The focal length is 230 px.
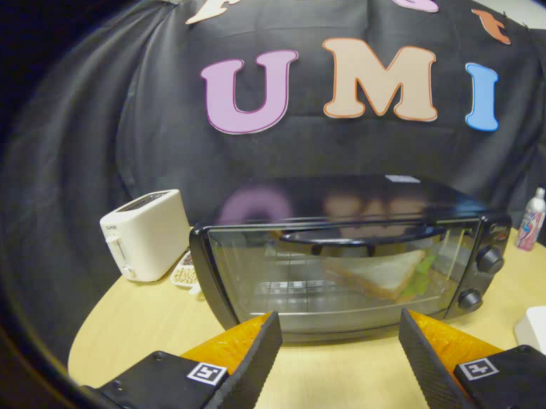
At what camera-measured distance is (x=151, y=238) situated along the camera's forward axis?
0.43m

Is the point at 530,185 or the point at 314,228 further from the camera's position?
the point at 530,185

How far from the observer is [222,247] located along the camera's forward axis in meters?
0.20

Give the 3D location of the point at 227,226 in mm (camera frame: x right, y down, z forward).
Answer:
(-38, 20, 191)

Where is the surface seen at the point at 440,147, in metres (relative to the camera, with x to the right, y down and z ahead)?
(0.501, -0.224, 0.564)

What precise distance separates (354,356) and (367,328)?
50 mm

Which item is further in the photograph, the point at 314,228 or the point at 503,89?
the point at 503,89

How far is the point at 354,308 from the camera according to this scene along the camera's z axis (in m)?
0.22

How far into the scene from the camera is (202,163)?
0.71m

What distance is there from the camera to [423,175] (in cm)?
60.8

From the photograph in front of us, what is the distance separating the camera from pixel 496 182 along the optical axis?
55.2 cm

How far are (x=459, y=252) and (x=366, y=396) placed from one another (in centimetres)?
21.7

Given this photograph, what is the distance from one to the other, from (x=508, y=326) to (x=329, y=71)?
0.79 meters

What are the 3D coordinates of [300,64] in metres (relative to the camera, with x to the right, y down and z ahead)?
(0.041, -0.467, 0.558)

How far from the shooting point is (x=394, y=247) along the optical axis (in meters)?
0.16

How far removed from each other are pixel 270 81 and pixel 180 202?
0.45 metres

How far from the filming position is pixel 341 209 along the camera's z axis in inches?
8.16

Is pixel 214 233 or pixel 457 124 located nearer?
pixel 214 233

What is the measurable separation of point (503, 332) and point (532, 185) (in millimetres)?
870

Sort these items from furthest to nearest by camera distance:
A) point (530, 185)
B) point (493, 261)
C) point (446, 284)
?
1. point (530, 185)
2. point (446, 284)
3. point (493, 261)

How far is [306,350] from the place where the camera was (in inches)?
9.66

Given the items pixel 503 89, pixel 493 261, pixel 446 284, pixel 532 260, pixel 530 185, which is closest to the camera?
pixel 493 261

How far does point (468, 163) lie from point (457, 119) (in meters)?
0.18
